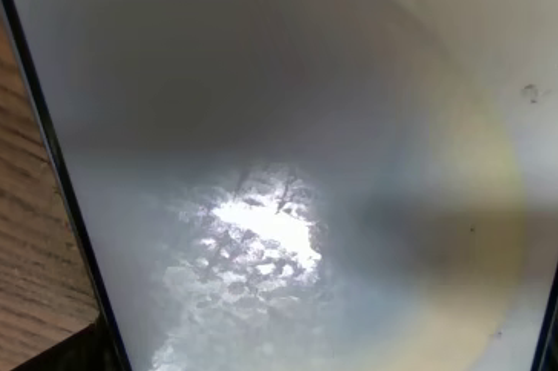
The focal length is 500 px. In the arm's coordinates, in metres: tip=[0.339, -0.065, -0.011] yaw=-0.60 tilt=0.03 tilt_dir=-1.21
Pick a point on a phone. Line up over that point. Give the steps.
Phone: at (322, 62)
Going straight down, the gripper lands at: (330, 342)
Error right in the picture ≈ -0.002 m
Error up in the picture ≈ 0.054 m
Picture right, in the arm's axes = (cos(yaw), sin(yaw)) = (cos(-0.60), sin(-0.60)) = (0.825, -0.565)
Picture up, in the arm's axes = (-sin(yaw), cos(yaw)) = (0.565, 0.825)
Move = error right × picture right + error up × picture up = -0.002 × (0.825, -0.565) + 0.054 × (0.565, 0.825) = (0.029, 0.046) m
New position = tip + move = (0.339, -0.065) + (0.029, 0.046) = (0.368, -0.019) m
Distance to move = √(0.029² + 0.046²) = 0.054 m
Lined up already (within 0.02 m)? 0.054 ≥ 0.02, so no
